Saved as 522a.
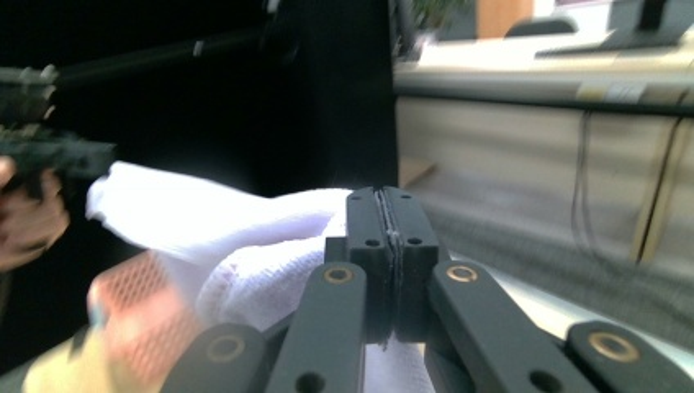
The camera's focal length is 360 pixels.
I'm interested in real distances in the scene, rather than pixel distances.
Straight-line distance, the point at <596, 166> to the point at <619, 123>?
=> About 0.17 metres, straight-line.
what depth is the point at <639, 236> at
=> The depth is 1.29 metres.
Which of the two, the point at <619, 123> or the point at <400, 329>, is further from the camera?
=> That's the point at <619, 123>.
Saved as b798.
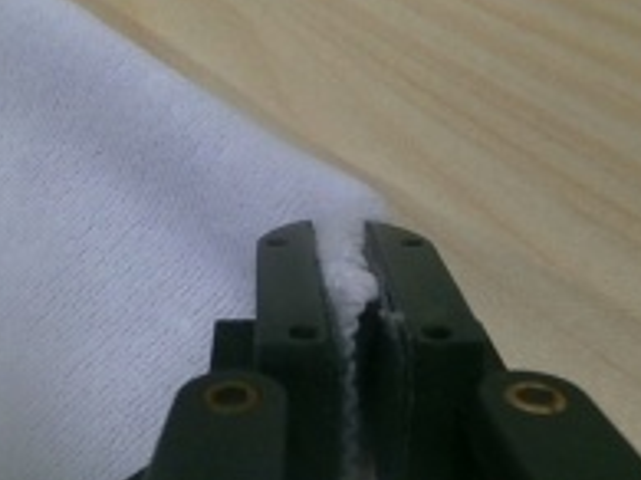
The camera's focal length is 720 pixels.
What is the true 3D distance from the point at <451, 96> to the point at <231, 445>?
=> About 0.09 metres, straight-line.
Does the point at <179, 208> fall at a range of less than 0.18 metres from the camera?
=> yes
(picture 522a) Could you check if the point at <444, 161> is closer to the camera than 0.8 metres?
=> no
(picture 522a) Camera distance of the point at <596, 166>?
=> 1.27 metres, roughly.
